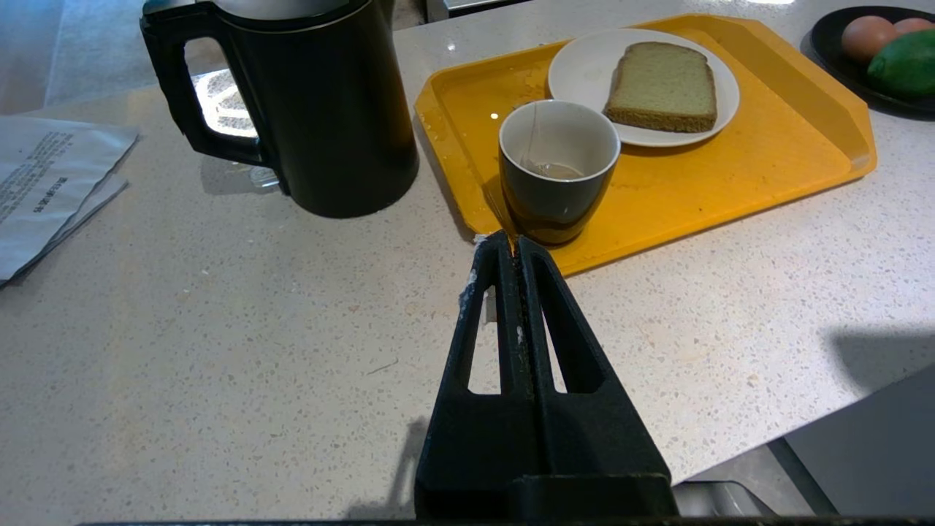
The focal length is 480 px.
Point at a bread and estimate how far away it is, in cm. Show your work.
Pixel: (663, 99)
Opposite edges: (614, 79), (715, 94)
Apparent size = sqrt((715 - 614)^2 + (94 - 79)^2) = 102 px
Physical size ≈ 10.3 cm
Distance from the camera = focal length * physical size / apparent size = 480 * 10.3 / 102 = 48.5 cm
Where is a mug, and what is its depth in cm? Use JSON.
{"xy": [559, 141], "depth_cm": 39.9}
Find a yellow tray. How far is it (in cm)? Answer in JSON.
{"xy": [793, 147], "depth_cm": 48.3}
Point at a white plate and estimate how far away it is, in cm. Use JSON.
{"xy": [586, 61], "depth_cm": 54.5}
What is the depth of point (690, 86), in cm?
50.1
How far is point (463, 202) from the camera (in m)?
0.413
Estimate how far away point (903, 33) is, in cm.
49.5
